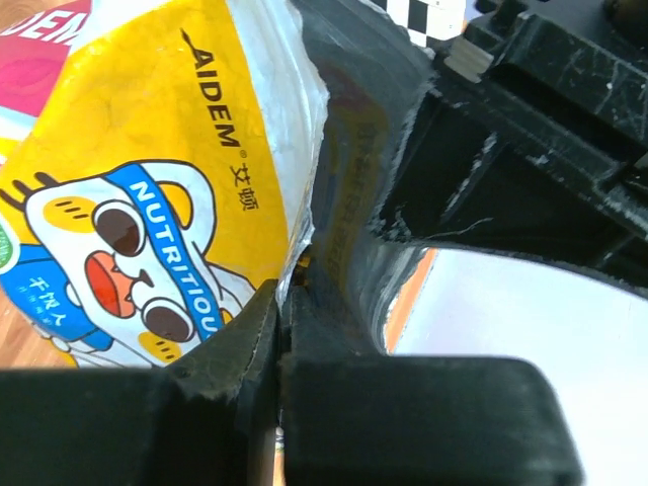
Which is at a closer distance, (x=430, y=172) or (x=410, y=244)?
(x=430, y=172)

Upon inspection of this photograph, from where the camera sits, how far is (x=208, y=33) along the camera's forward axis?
13.1 cm

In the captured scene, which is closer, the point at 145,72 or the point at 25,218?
the point at 145,72

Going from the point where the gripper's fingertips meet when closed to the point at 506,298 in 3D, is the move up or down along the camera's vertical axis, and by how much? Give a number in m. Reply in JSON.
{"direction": "down", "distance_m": 0.055}

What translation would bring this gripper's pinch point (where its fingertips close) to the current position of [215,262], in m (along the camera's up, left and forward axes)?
(0.009, 0.030, 0.024)

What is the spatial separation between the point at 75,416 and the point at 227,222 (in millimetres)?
135

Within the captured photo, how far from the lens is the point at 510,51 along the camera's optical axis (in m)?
0.091

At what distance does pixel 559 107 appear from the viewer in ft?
0.323

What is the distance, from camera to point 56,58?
0.181 metres

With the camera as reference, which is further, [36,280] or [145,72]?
[36,280]

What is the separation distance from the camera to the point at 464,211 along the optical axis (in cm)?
13.6

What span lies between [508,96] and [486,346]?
0.521 m

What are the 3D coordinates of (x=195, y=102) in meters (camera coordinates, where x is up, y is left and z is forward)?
(0.047, 0.043, 0.142)

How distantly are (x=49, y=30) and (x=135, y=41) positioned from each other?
9.9 centimetres

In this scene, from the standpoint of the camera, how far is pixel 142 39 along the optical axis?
132 mm

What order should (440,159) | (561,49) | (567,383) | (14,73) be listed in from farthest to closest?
(567,383) > (14,73) > (440,159) > (561,49)

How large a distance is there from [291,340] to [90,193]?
11.4cm

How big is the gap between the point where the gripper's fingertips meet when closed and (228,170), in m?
0.047

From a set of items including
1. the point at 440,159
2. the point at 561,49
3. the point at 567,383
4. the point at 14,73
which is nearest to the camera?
the point at 561,49

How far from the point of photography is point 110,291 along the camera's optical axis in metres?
0.187

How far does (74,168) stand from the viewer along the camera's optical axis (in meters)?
0.157

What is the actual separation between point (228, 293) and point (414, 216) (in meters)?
0.082

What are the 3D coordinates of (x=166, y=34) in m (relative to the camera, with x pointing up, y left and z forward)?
(0.065, 0.049, 0.132)

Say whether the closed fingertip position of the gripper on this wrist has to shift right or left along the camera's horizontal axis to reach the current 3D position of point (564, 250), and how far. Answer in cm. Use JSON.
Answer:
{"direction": "right", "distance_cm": 7.8}

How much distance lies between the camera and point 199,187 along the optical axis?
0.158 meters

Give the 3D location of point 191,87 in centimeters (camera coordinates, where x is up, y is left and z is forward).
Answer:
(5.1, 4.3, 14.0)
